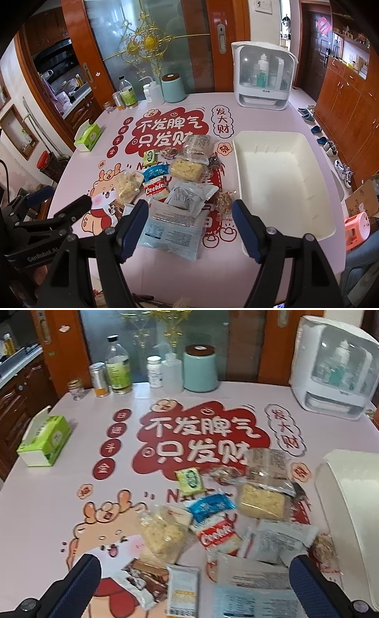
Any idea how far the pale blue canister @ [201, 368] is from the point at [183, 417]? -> 6.5 in
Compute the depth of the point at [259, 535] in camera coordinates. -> 13.1 in
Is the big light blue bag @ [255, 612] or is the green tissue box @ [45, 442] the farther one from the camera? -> the green tissue box
